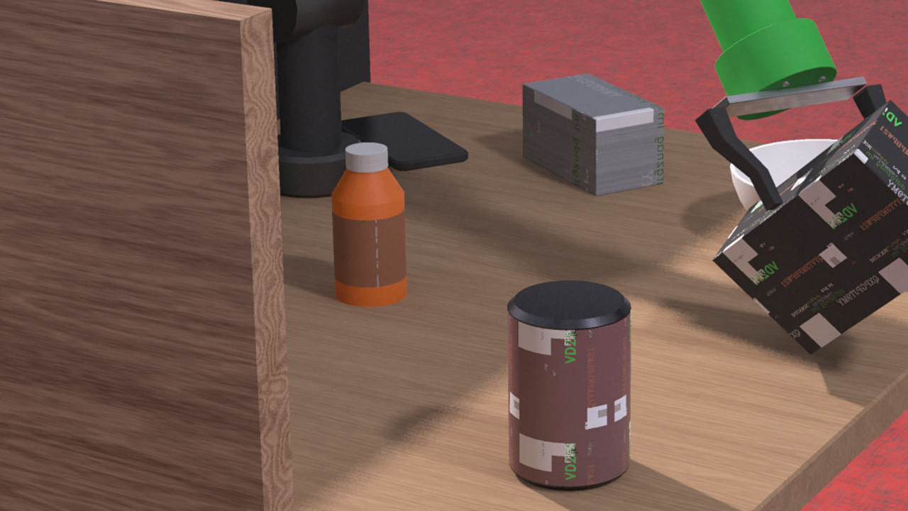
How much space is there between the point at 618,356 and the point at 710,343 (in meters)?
0.25

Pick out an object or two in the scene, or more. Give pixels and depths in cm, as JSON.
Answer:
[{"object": "phone", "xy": [406, 140], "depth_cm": 209.7}, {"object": "can", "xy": [569, 385], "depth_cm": 142.6}]

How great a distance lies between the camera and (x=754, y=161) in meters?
1.57

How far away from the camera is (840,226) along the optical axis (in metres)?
1.55

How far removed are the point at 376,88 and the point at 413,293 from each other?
21.48 inches

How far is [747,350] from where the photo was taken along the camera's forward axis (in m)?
1.66

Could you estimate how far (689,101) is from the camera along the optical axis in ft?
16.27

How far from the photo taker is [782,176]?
191.5 cm

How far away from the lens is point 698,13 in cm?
563.6

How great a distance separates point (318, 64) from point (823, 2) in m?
3.90

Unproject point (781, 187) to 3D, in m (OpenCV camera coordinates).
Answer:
(0.220, -0.046, 1.630)

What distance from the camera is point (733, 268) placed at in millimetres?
1624

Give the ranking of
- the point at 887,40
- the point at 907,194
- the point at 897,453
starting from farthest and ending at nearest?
the point at 887,40 > the point at 897,453 > the point at 907,194

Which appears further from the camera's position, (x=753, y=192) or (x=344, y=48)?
(x=344, y=48)

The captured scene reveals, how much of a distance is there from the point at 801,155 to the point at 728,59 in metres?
0.33

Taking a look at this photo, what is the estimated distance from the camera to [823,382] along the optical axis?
63.06 inches

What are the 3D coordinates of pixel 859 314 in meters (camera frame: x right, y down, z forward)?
(0.266, 0.039, 1.592)

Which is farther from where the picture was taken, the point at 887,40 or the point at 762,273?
the point at 887,40
